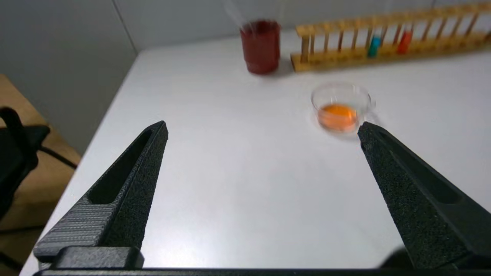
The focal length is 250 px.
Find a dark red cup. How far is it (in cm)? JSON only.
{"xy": [256, 35], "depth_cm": 46.0}
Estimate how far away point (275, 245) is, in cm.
27.8
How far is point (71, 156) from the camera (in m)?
1.53
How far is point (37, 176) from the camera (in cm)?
148.4
